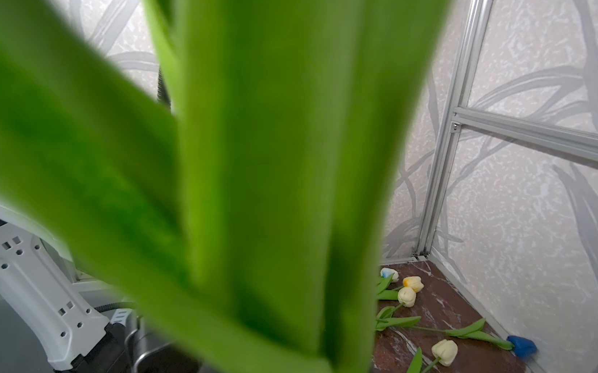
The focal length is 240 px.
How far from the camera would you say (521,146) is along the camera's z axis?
51.4cm

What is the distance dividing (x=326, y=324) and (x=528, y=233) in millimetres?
626

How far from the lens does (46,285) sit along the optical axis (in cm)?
31.2

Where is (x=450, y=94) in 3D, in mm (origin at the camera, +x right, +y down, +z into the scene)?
(376, -217, 630)

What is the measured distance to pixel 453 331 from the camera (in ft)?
1.782

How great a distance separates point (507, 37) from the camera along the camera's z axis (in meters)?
0.514

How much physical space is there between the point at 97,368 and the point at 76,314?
0.077 meters

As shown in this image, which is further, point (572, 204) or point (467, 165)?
point (467, 165)

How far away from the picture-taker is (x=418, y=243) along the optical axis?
80.8cm

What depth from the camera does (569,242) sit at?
0.459m

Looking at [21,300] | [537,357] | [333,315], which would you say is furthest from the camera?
[537,357]

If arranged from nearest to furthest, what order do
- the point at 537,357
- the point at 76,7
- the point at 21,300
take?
1. the point at 21,300
2. the point at 76,7
3. the point at 537,357

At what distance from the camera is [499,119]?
506 millimetres

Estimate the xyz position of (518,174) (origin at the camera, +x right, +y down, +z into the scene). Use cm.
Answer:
(44.3, -2.5, 52.6)

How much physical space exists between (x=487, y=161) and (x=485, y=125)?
0.291 ft

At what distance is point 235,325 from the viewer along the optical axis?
0.085 m

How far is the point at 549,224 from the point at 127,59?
893mm

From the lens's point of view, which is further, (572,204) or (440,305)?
(440,305)

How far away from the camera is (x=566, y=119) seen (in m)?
0.442

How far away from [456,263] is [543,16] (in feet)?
1.779

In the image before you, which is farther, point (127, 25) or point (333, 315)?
point (127, 25)

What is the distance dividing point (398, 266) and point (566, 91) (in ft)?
1.613

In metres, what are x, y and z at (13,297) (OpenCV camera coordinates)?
(-0.359, 0.130, 0.289)
